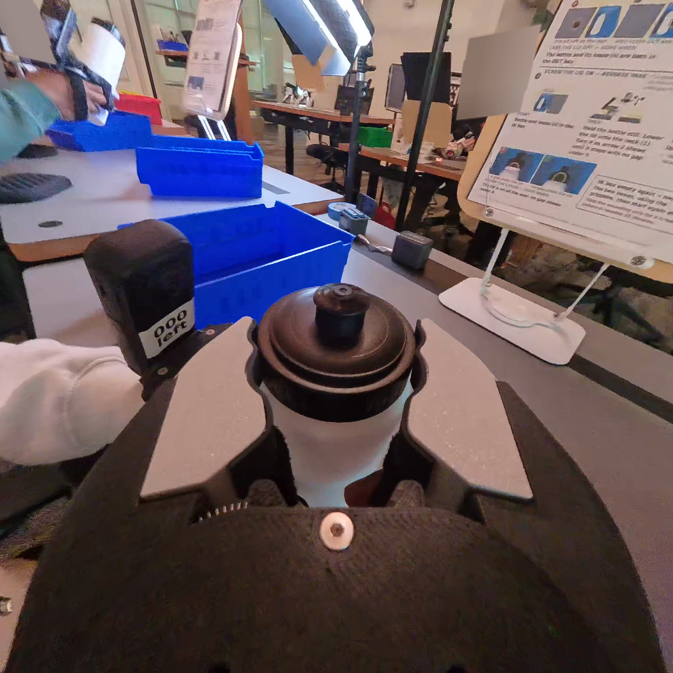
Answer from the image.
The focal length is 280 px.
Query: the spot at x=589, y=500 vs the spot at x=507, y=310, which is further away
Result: the spot at x=507, y=310
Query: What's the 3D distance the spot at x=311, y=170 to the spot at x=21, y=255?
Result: around 3934 millimeters
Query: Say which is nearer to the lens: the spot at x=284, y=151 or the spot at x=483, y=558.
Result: the spot at x=483, y=558
